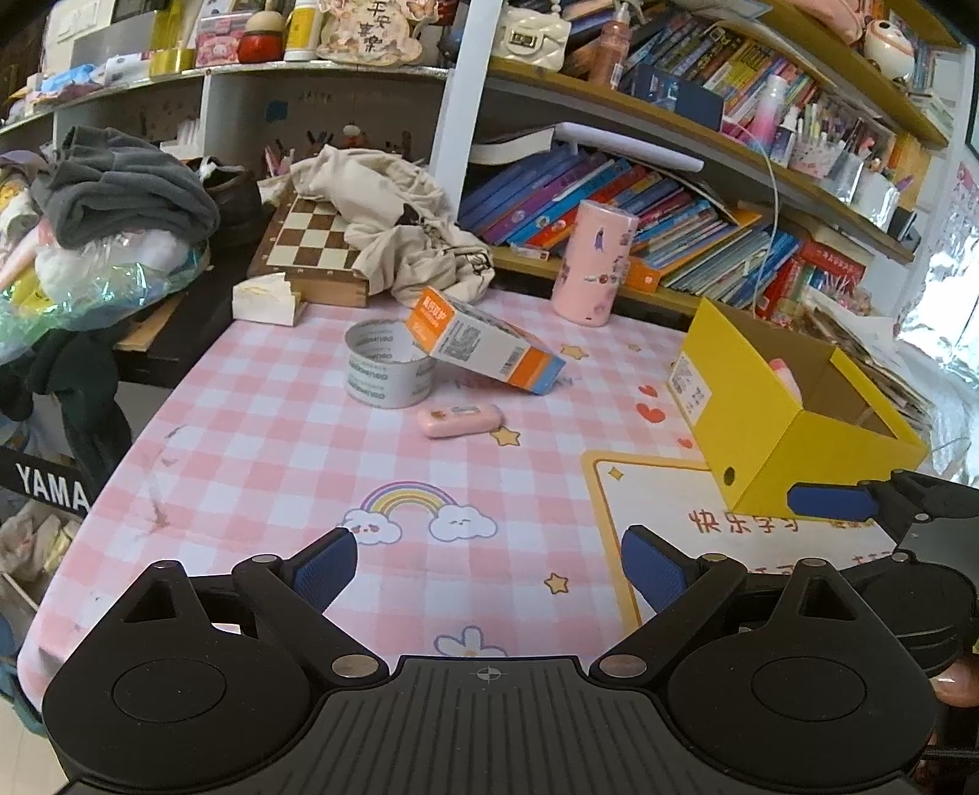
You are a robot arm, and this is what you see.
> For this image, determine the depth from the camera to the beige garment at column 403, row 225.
0.483 m.
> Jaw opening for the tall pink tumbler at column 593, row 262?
0.085 m.
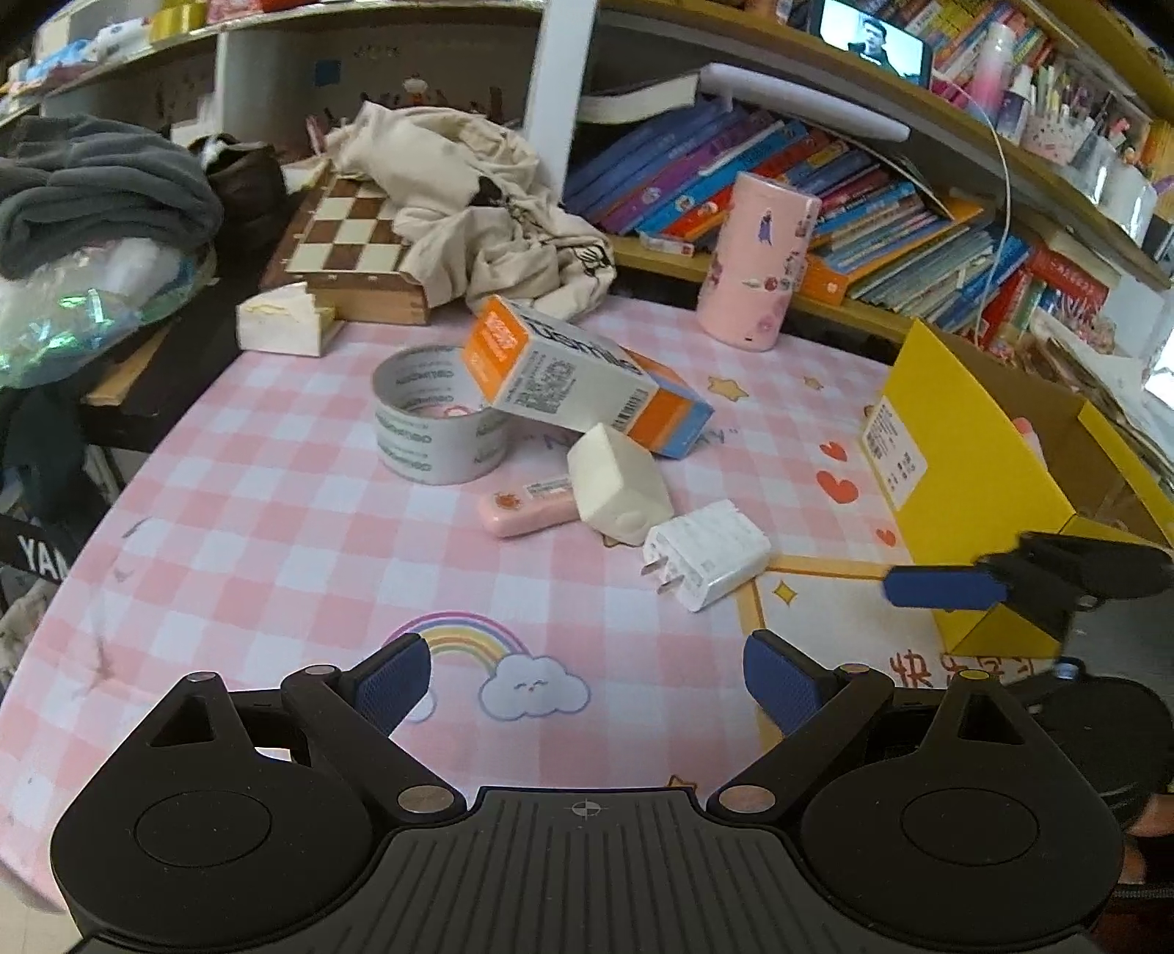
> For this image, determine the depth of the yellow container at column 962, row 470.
0.276 m.
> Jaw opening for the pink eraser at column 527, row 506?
0.024 m.
